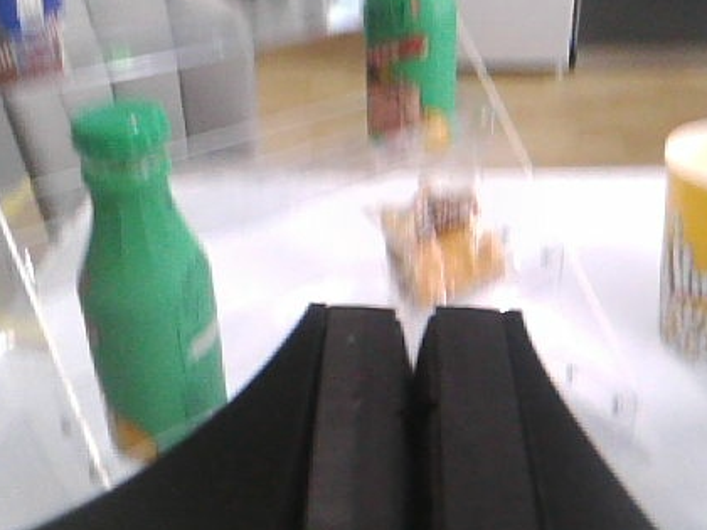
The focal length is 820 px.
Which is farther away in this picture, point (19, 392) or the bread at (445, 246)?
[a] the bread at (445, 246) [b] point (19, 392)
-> [b]
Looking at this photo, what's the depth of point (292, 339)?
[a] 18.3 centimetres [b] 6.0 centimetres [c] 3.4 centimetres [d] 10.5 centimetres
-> [d]
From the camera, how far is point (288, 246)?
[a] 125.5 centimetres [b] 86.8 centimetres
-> [b]
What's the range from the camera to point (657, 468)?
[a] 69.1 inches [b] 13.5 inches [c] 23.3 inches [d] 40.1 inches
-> [c]
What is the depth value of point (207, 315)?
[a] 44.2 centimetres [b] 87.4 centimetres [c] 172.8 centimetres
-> [a]
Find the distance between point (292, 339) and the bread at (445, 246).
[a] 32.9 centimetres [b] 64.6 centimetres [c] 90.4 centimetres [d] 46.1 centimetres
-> [d]
